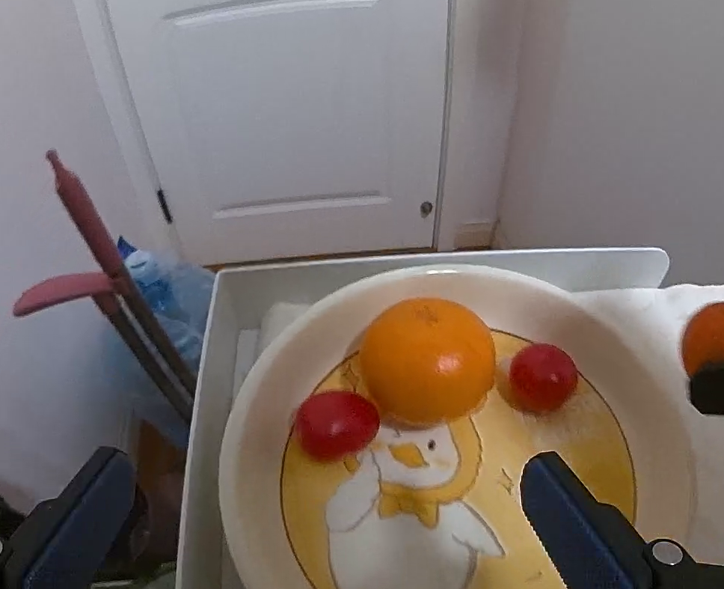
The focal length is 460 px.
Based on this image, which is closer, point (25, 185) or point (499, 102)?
point (25, 185)

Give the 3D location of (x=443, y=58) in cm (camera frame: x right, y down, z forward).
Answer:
(19.1, -53.3, 94.0)

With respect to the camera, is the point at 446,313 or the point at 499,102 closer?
the point at 446,313

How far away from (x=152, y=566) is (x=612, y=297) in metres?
0.703

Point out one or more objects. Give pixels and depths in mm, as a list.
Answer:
- cream plate (663,403): 175 mm
- door (296,51): 902 mm

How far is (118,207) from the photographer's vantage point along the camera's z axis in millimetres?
985

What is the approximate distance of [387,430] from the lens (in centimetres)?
19.7

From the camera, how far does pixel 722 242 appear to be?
1.492ft

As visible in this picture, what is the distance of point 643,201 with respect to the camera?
626mm

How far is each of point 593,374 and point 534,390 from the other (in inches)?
1.72

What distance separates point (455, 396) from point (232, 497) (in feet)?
0.303

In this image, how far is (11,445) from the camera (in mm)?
522

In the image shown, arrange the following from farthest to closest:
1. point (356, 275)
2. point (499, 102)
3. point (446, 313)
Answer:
point (499, 102)
point (356, 275)
point (446, 313)

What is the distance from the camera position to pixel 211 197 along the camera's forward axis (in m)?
1.156

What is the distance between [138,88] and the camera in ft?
2.930

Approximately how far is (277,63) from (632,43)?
714 millimetres

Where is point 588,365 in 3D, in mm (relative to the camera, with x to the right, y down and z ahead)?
(114, 34, 210)

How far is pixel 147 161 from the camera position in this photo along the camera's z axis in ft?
3.405
